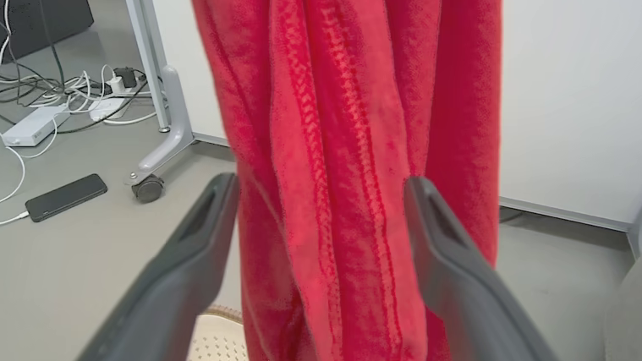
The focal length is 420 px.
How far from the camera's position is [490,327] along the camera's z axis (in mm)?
66

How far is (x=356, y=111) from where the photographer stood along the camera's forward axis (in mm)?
108

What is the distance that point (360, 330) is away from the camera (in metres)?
0.132

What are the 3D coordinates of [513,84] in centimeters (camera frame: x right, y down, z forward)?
(29.6, -14.8, 62.3)

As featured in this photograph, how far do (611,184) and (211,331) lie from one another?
0.647 m

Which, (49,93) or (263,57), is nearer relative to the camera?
(263,57)

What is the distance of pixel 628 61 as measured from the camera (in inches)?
21.49

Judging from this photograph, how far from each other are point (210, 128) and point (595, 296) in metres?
0.812

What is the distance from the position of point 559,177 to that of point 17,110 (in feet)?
4.792

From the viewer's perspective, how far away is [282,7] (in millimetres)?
99

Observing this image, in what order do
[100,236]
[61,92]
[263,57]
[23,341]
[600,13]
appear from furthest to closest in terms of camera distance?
[61,92] > [100,236] > [23,341] > [600,13] > [263,57]

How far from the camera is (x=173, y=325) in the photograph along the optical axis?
7.0 centimetres

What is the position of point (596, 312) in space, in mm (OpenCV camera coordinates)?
(431, 207, 637)

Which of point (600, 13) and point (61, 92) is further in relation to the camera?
point (61, 92)

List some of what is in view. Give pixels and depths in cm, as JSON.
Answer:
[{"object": "cloth", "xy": [345, 117], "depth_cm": 10.9}, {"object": "power strip", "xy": [31, 127], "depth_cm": 112.2}, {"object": "black phone", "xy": [66, 195], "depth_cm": 90.2}]

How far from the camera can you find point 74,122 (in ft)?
3.879

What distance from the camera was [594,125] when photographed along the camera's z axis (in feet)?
2.013

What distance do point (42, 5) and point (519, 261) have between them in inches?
80.00
